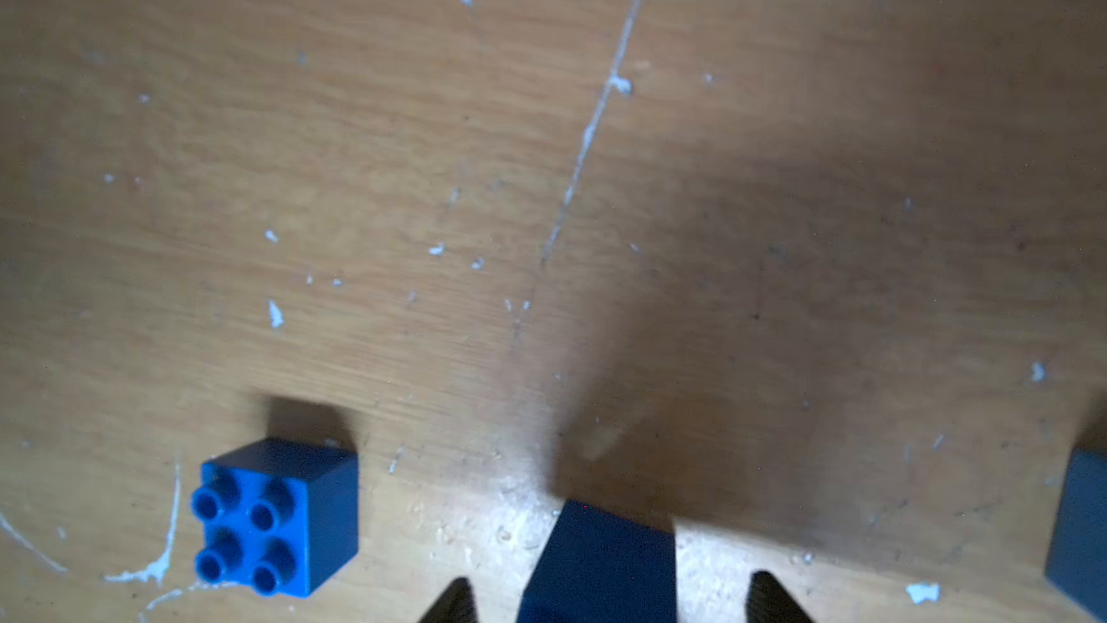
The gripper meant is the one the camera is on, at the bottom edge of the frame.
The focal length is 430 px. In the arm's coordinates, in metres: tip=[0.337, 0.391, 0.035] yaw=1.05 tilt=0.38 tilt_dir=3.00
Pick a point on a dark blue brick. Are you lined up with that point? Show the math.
Dark blue brick: pixel (594, 612)
Spot straight below the gripper: (603, 599)
Error right in the image: about 0.000 m
Error up in the image: about 0.004 m
Image right, in the arm's axes = (cos(yaw), sin(yaw)) = (cos(1.05), sin(1.05)) = (0.498, 0.867)
Image up, in the arm's axes = (-sin(yaw), cos(yaw)) = (-0.867, 0.498)
Move = error right * image right + error up * image up = 0.000 * (0.498, 0.867) + 0.004 * (-0.867, 0.498) = (-0.003, 0.002) m
Target = tip + move = (0.337, 0.391) + (-0.003, 0.002) = (0.334, 0.393) m
Length of the move = sqrt((-0.003)^2 + 0.002^2) = 0.004 m
Lined up (within 0.02 m)? 0.004 < 0.02, so yes
